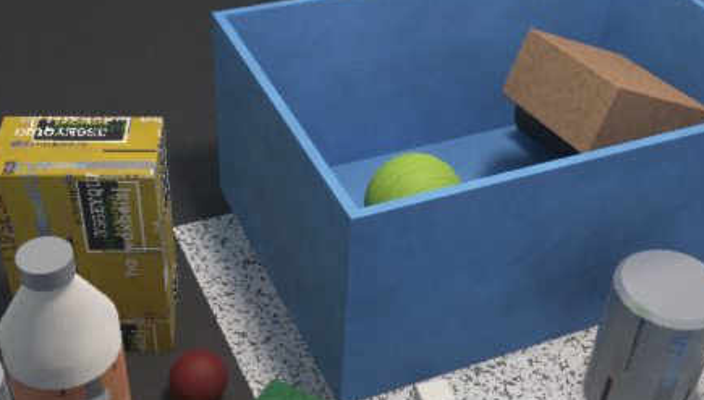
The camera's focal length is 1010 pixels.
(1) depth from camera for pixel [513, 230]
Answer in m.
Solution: About 0.654 m
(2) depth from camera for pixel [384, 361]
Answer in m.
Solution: About 0.681 m
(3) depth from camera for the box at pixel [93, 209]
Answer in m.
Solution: About 0.639 m
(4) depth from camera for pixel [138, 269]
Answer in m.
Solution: About 0.673 m
